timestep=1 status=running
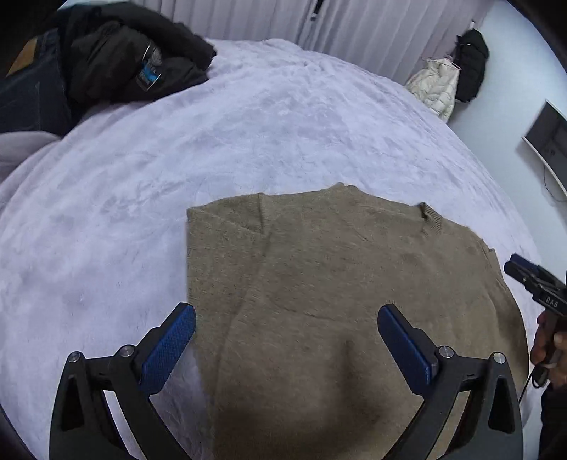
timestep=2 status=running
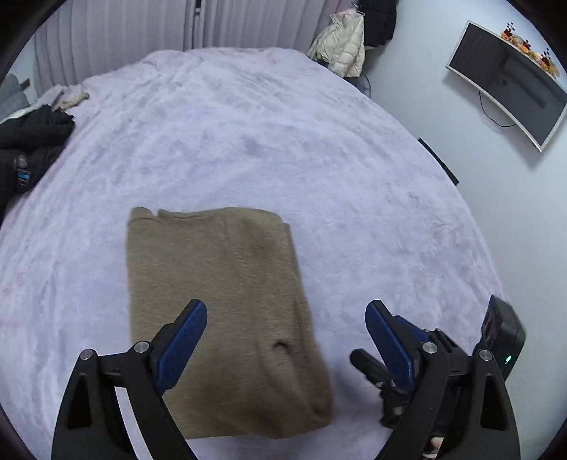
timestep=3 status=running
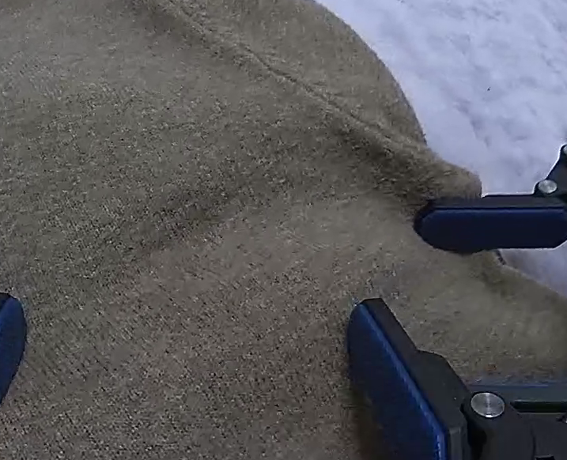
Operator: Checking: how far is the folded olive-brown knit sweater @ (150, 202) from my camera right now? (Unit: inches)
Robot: 5.0
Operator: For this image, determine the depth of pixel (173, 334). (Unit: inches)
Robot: 4.4
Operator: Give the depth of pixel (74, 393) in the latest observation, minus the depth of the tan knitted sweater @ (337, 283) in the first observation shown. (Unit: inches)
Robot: -3.0
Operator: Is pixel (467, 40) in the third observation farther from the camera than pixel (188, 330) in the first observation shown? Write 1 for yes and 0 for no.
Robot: 1
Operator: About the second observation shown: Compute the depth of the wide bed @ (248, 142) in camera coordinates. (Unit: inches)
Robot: 15.5
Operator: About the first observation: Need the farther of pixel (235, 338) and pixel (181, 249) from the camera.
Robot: pixel (181, 249)
